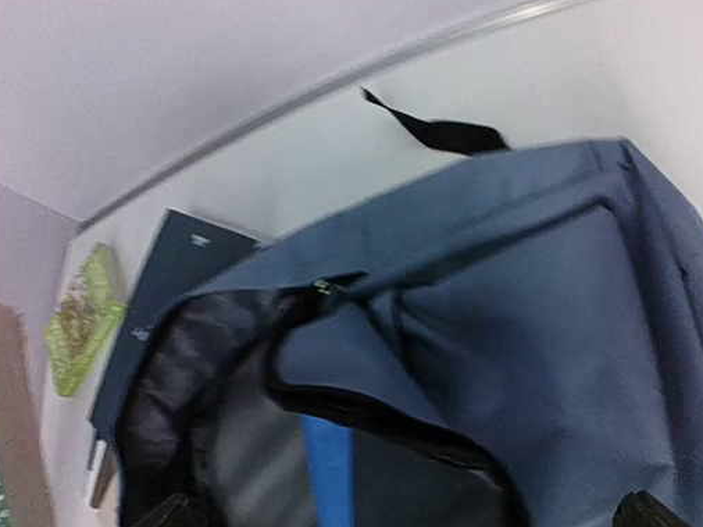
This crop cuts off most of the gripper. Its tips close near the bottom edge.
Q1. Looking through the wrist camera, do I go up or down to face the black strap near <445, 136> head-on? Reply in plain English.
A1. To point straight at the black strap near <445, 136>, the robot's hand shifts in its camera picture up.

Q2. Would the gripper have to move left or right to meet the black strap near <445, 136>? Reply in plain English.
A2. Compared with the jaws, the black strap near <445, 136> is off to the right.

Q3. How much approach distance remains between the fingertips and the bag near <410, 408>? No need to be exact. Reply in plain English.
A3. The forward distance from the fingertips along the tool axis to the bag near <410, 408> is 8cm.

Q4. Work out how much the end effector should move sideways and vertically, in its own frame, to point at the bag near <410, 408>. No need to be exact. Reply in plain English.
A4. Aligning the claw with the bag near <410, 408> in the gripper's frame takes 1cm to the left and 4cm down.

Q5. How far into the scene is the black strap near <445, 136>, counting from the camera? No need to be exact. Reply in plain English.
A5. From the viewpoint of this photo, the black strap near <445, 136> is 38cm away.

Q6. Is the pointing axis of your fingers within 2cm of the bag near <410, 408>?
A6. No.

